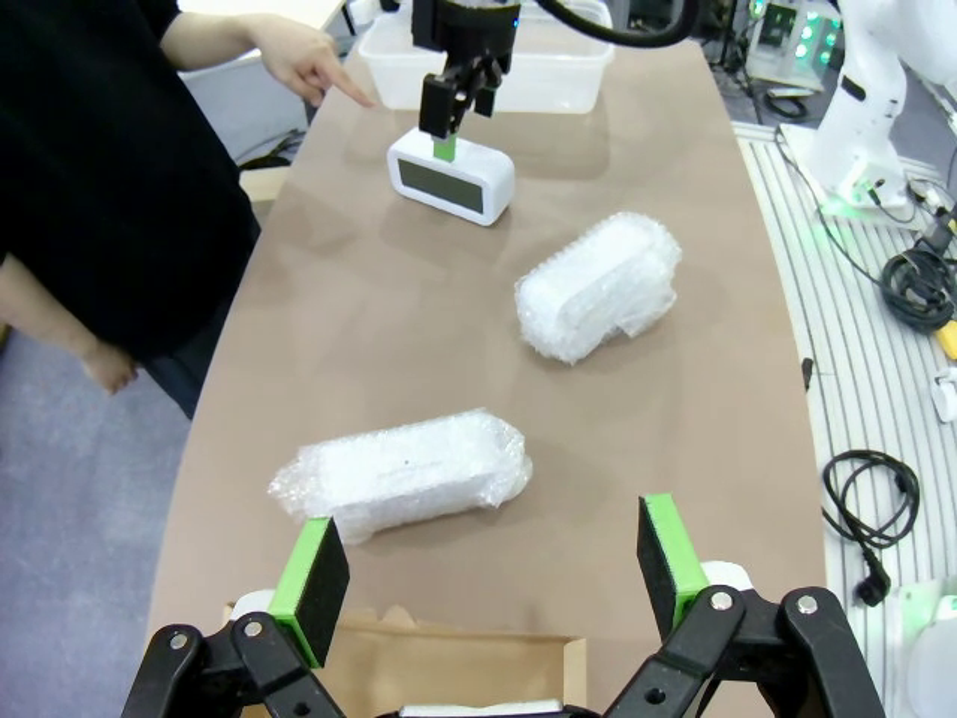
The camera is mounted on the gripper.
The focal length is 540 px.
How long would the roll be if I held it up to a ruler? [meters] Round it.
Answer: Roughly 0.17 meters.
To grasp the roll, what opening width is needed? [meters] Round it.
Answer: Roughly 0.07 meters.
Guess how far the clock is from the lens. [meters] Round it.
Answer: Roughly 0.54 meters.
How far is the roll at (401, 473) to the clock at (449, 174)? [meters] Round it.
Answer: Roughly 0.32 meters.
